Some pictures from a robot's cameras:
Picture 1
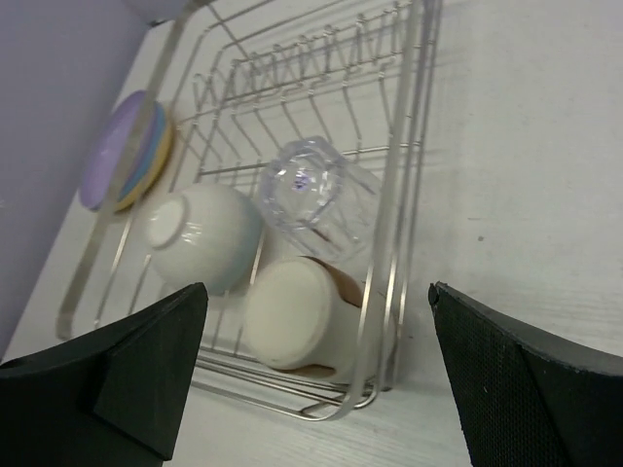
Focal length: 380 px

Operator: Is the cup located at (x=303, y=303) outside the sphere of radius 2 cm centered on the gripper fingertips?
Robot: Yes.
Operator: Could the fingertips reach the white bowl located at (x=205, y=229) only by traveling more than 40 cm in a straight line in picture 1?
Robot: No.
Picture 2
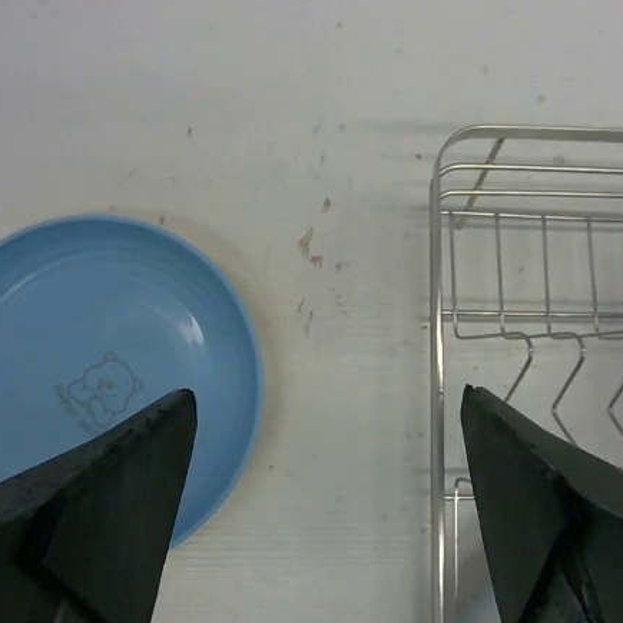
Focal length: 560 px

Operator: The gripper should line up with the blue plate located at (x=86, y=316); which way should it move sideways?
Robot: Left.
